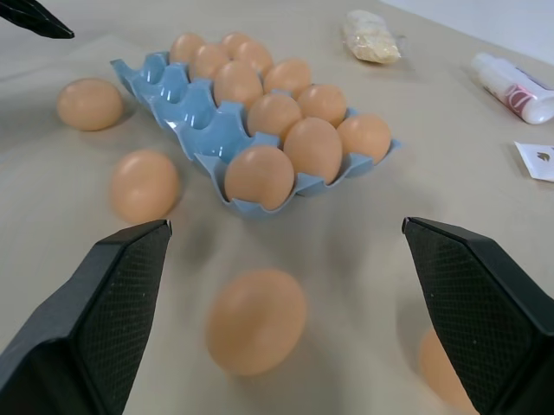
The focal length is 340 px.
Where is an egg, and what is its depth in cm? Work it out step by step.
Pixel: (256, 320)
Edges: (215, 362), (295, 282)
Size in the image = sqrt((295 - 215)**2 + (362 - 282)**2) = 113 px
Real size ~ 4.6 cm
Depth = focal length * real size / size in the image = 340 * 4.6 / 113 = 13.8 cm
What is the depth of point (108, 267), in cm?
6.7
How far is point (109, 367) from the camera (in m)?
0.06
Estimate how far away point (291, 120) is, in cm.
23.2
